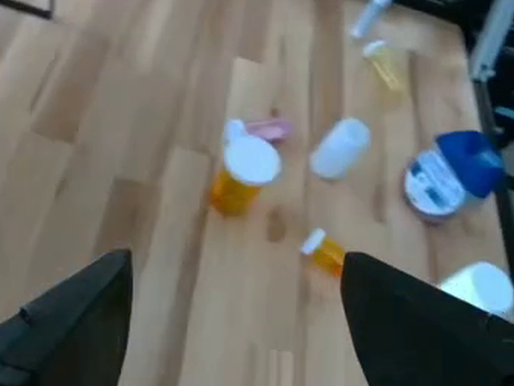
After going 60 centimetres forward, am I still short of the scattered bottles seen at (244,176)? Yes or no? No
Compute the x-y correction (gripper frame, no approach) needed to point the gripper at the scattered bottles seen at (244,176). Right: 2.2 centimetres; down: 6.8 centimetres
